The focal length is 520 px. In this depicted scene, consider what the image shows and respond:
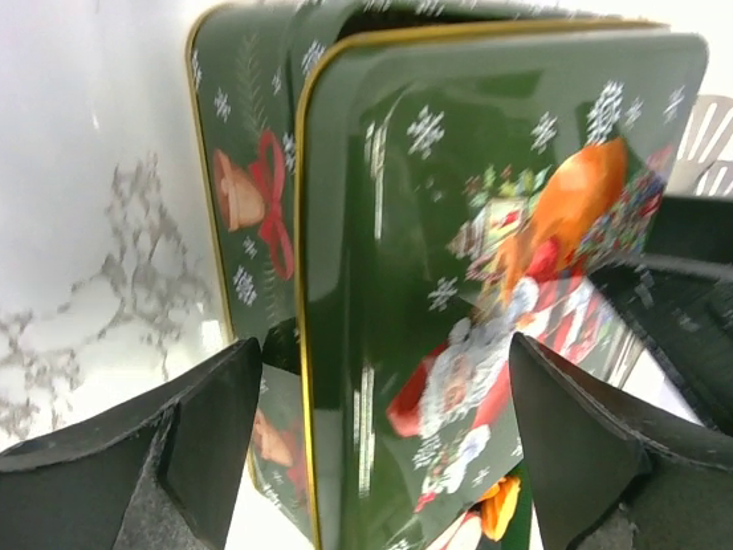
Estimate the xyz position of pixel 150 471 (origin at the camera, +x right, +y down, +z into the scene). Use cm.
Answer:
(-3.4, 3.1, 8.2)

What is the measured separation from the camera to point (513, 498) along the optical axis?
33.8 centimetres

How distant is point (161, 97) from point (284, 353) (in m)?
0.072

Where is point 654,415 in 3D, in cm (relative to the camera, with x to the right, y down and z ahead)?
(4.9, 2.4, 8.5)

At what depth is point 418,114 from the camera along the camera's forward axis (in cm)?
9.8

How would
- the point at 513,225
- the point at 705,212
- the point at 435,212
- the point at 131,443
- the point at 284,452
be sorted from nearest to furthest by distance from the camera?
the point at 131,443, the point at 435,212, the point at 513,225, the point at 284,452, the point at 705,212

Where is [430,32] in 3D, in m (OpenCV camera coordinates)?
(0.013, -0.049, 0.104)

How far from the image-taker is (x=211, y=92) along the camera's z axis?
12.8 centimetres

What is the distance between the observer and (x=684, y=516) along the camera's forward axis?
0.191 feet

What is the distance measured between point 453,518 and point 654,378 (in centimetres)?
53.5

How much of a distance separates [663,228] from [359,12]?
0.187m

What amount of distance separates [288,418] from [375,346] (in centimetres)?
4.9

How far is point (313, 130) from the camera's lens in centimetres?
9.9

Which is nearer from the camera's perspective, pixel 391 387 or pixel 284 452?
pixel 391 387

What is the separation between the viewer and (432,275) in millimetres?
117

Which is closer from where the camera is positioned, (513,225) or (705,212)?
(513,225)

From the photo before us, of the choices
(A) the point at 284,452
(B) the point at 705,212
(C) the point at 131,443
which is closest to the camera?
(C) the point at 131,443

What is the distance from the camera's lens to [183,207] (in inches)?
5.71

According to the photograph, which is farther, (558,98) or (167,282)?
(167,282)

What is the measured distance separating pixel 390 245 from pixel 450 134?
0.084 feet

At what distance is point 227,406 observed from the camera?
11.9cm

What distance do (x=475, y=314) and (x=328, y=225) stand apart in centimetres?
5.3

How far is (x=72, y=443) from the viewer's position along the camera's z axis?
0.248 ft
